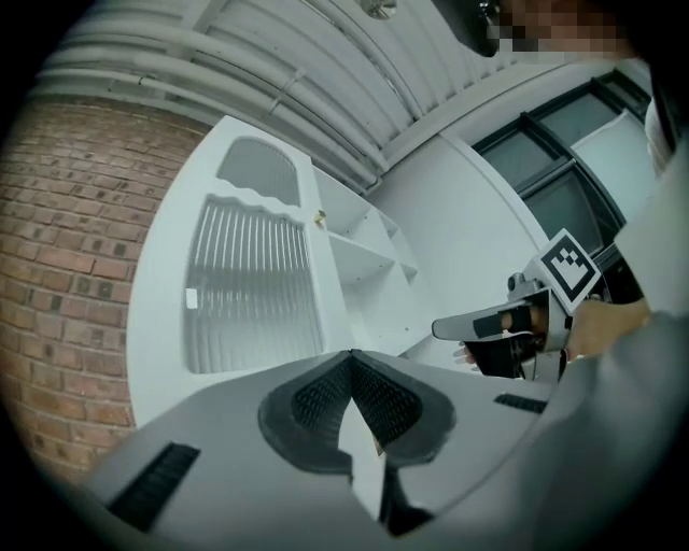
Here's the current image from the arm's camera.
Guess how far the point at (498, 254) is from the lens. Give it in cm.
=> 79.6cm
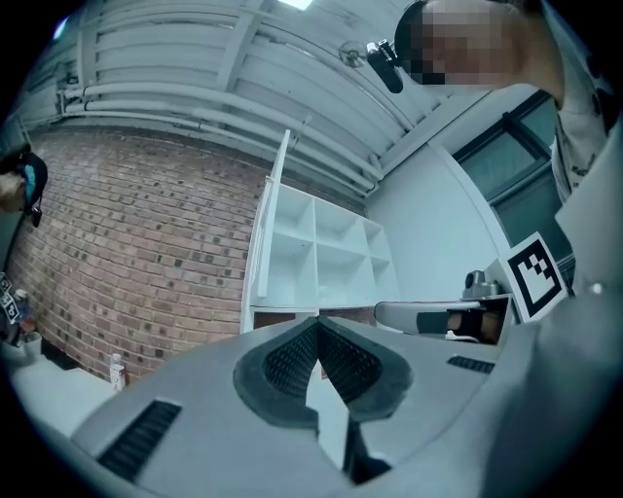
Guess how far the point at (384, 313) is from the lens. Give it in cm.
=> 12.6cm
